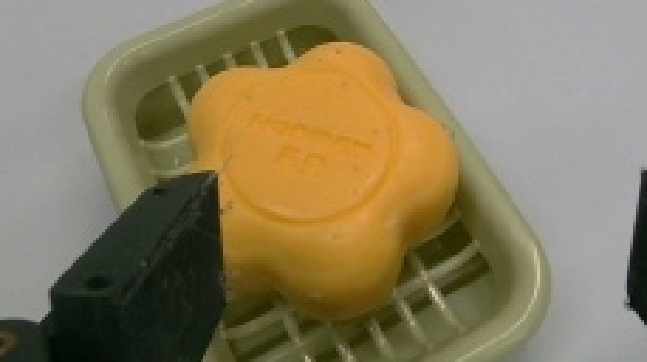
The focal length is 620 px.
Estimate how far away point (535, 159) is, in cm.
18.8
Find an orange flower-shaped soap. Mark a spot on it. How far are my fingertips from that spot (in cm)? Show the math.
Where the fingertips would meet: at (414, 216), depth ≈ 11.4 cm
Orange flower-shaped soap: at (334, 159), depth ≈ 13.3 cm
Forward = object depth - fingertip depth = 13.3 - 11.4 = 1.9 cm
Right of the fingertips ≈ -1.5 cm
Down from the fingertips ≈ -1.1 cm
Total distance = √(forward² + right² + down²) = √(1.9² + (-1.5)² + (-1.1)²) = 2.7 cm
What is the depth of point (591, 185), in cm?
18.4
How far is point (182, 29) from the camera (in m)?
0.174
